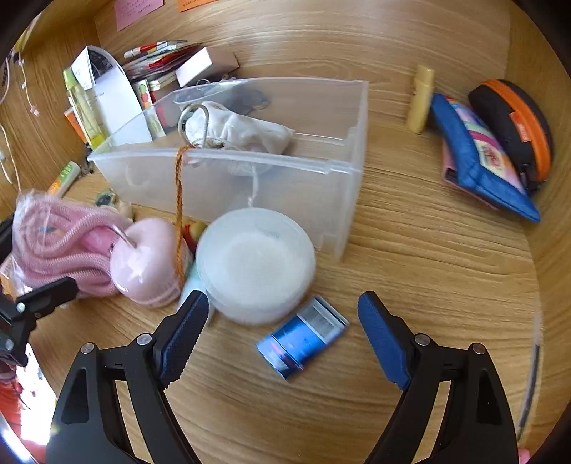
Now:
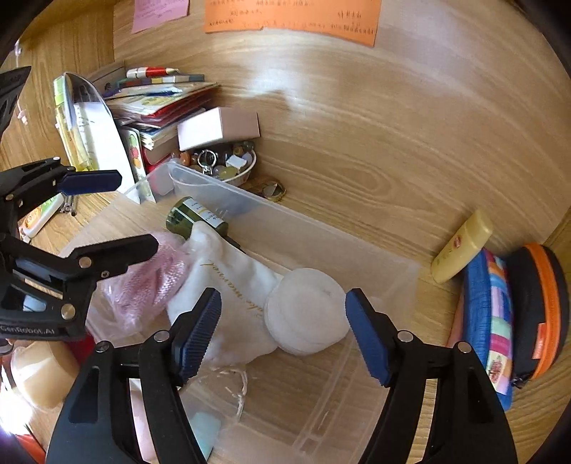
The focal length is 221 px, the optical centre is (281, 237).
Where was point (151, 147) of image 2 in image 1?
[158, 88]
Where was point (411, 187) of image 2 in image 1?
[361, 66]
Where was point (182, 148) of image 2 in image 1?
[182, 85]
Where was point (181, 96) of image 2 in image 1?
[175, 50]
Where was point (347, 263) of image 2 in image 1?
[318, 100]
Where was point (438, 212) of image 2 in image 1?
[392, 79]
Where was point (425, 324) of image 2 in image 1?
[414, 154]
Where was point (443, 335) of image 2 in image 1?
[435, 163]
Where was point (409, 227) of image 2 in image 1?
[374, 99]
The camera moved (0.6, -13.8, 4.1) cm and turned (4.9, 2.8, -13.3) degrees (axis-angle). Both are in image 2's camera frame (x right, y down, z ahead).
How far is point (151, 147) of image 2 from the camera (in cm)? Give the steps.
Match in image 1: (158, 88)
Lens distortion: too large to triangulate
Depth ≈ 20.4 cm
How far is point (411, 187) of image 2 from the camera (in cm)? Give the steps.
Match in image 1: (361, 66)
Lens distortion: too large to triangulate
Depth ≈ 21.6 cm
